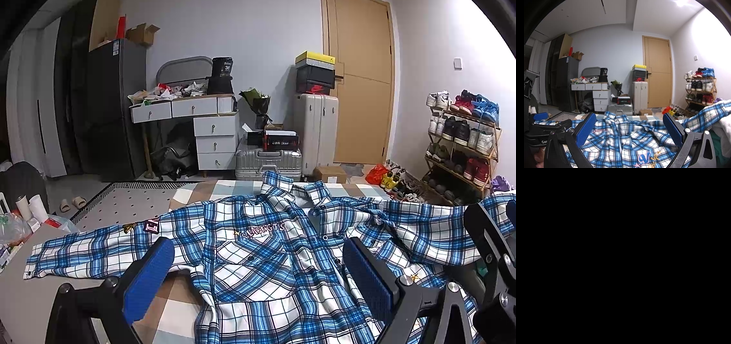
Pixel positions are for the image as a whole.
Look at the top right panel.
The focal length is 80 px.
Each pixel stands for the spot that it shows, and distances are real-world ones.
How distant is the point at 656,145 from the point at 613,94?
5.531 feet

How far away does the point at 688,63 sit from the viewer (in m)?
1.428

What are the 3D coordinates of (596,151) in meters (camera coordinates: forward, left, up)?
(0.247, 0.142, -0.264)

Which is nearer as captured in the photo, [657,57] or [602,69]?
[602,69]

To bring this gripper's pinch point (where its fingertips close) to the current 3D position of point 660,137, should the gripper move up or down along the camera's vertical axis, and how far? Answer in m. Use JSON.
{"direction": "down", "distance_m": 0.190}

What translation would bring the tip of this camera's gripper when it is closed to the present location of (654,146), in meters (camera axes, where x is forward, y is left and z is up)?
(0.158, -0.113, -0.227)

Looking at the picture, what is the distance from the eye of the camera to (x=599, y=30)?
1.829m

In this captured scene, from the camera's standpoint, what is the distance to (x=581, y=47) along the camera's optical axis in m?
1.841

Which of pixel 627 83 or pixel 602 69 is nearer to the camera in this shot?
pixel 602 69

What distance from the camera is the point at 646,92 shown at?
1559 mm

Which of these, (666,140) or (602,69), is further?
(602,69)

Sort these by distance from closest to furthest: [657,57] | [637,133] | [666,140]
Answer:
[666,140], [637,133], [657,57]

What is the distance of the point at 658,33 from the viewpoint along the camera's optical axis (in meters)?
1.923

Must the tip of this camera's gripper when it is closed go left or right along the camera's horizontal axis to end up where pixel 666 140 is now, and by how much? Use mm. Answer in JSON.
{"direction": "right", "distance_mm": 164}

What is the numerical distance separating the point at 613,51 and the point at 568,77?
4.334 ft

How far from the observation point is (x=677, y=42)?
170.8cm

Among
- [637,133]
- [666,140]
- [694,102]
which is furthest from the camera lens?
[694,102]

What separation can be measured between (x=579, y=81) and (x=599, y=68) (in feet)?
1.977

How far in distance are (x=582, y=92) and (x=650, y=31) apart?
2.648 m

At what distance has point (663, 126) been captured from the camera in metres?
0.412

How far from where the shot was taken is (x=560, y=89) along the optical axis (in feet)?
4.680

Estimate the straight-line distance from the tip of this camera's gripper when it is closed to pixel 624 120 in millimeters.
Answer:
400

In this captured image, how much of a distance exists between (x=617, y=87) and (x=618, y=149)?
61.24 inches

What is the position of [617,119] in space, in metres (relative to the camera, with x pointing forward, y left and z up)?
(0.486, 0.078, -0.188)

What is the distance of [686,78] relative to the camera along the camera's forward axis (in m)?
1.250

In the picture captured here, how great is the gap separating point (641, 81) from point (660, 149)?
1.387 meters

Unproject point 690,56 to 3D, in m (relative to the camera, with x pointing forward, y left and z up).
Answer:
(1.294, -1.391, 0.754)
